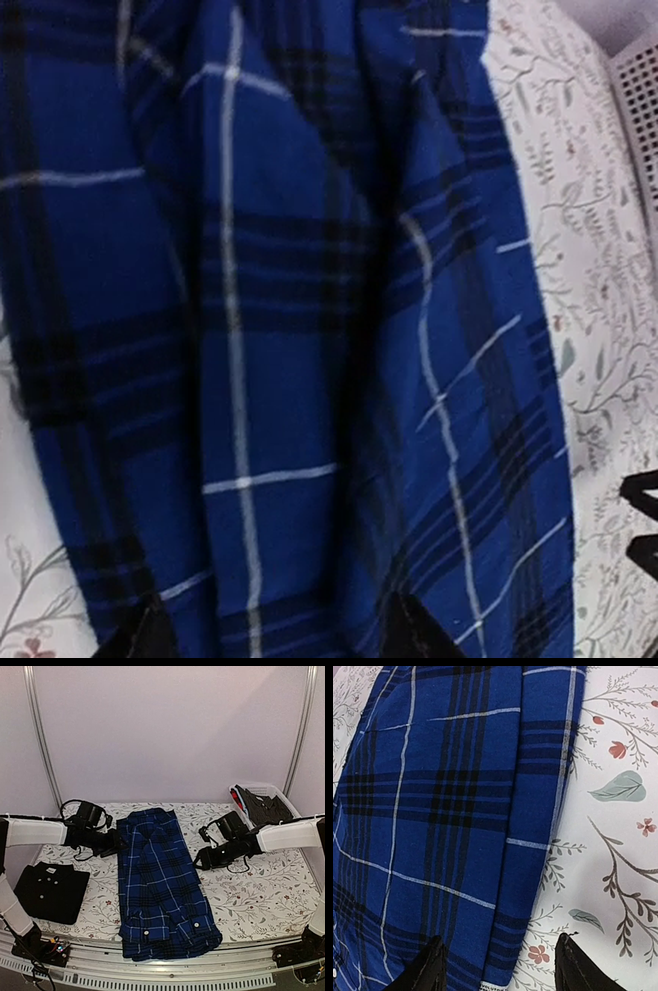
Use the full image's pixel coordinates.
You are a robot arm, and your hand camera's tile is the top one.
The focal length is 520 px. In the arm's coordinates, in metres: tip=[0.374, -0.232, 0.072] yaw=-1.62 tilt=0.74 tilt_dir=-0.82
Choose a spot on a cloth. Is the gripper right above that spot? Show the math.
Cloth: at (267, 304)
Where the gripper would land: (172, 544)
Offset right in the picture ≈ 0.028 m
Offset up in the picture ≈ 0.071 m
Picture right, in the arm's axes = (cos(yaw), sin(yaw)) = (cos(-1.62), sin(-1.62)) = (-0.049, -0.999)
Picture up, in the arm's axes = (-sin(yaw), cos(yaw)) = (0.999, -0.049)
Move = offset right × picture right + offset up × picture up = 0.028 × (-0.049, -0.999) + 0.071 × (0.999, -0.049) = (0.070, -0.031) m
New position = tip + move = (0.374, -0.232) + (0.070, -0.031) = (0.444, -0.263) m
Distance to move = √(0.070² + (-0.031)²) = 0.077 m
Lined up (within 0.02 m)? 0.077 ≥ 0.02, so no
